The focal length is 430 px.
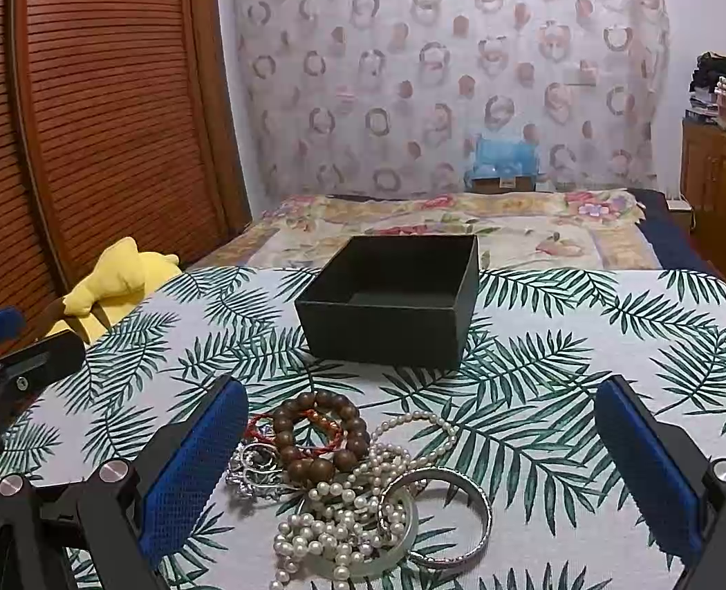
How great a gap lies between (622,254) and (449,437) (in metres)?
0.97

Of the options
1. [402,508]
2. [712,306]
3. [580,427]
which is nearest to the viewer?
[402,508]

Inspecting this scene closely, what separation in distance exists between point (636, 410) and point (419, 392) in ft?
0.75

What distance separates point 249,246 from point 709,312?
124.2 cm

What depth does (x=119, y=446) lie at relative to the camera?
295 millimetres

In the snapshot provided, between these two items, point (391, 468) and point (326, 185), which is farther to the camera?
point (326, 185)

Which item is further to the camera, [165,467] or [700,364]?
[700,364]

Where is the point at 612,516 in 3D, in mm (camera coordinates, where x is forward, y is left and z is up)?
(181, -130, -125)

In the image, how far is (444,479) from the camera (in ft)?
0.74

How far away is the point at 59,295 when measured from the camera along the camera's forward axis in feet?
2.91

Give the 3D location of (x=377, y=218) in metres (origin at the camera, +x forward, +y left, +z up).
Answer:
(1.483, -0.050, 0.266)

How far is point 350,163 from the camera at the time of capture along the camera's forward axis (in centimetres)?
227.0

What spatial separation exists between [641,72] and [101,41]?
87.86 inches

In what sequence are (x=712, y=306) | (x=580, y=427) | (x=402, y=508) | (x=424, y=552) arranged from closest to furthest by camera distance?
(x=424, y=552), (x=402, y=508), (x=580, y=427), (x=712, y=306)

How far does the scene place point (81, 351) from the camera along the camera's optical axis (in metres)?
0.16

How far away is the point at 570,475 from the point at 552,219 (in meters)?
1.19

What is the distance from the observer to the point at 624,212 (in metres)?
1.19

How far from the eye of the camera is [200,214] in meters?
1.40

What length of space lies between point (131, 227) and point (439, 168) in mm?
1575

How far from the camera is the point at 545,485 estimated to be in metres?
0.21

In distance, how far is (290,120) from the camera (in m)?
2.25

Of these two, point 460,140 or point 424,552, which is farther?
point 460,140

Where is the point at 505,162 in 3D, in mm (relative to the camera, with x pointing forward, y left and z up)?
(1952, -697, 655)
